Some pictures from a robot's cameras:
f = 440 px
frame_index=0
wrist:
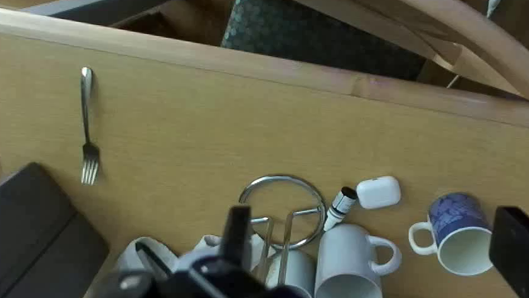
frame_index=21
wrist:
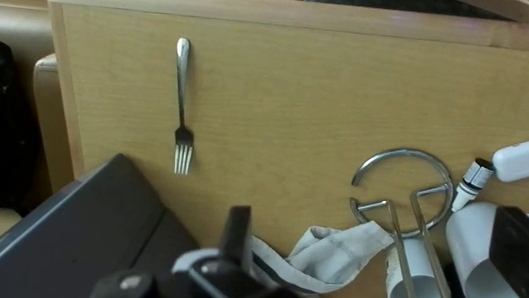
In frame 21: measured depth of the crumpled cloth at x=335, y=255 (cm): 60.7
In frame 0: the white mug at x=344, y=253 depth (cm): 61.0
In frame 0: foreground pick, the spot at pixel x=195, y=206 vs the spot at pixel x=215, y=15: spot at pixel x=195, y=206
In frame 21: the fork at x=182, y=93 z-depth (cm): 56.9
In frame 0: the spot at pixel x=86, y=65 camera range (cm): 61.0
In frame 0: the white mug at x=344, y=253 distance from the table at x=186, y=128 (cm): 28.4
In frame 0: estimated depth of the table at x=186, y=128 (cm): 63.8
